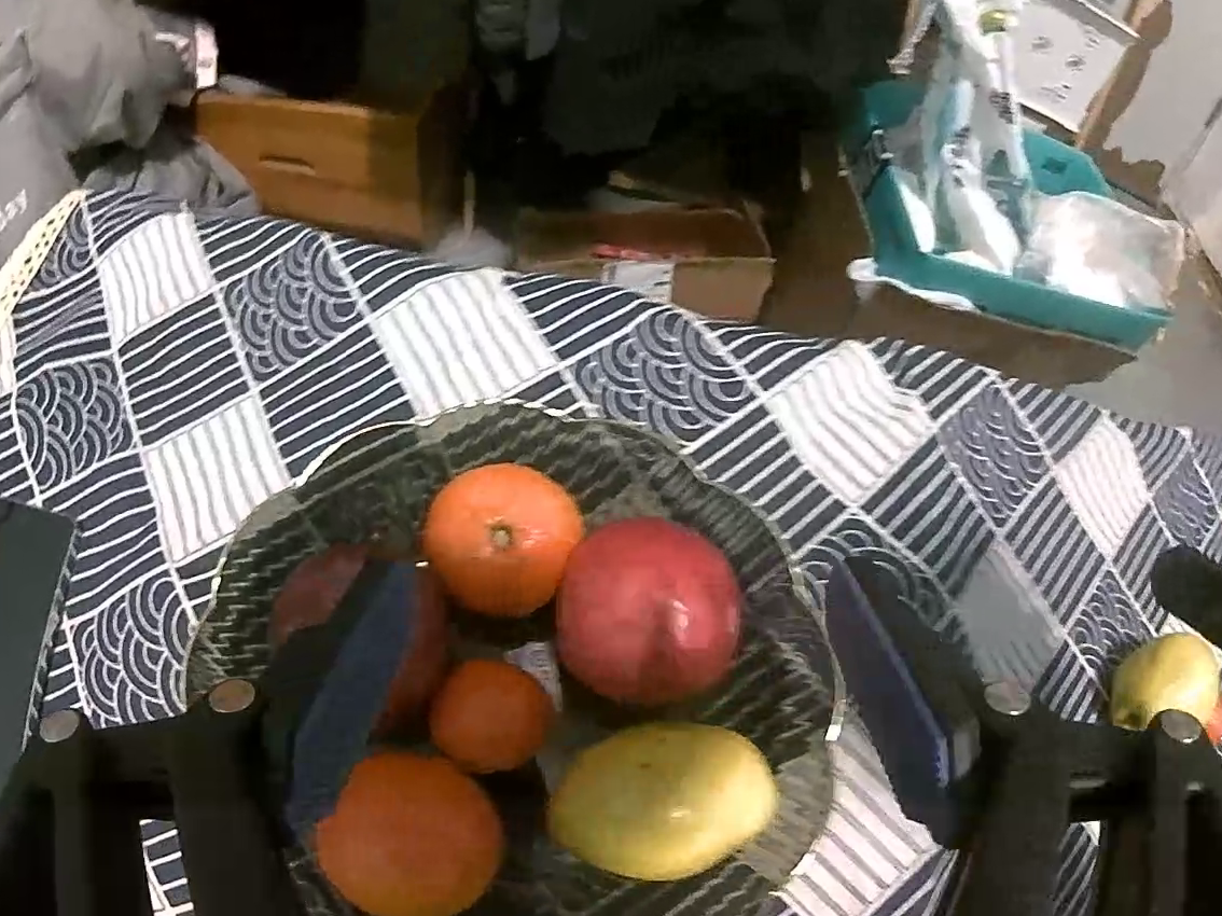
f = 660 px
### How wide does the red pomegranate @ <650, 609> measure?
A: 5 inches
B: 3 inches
B: 3 inches

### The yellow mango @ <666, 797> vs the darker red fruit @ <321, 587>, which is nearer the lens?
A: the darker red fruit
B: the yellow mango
B: the yellow mango

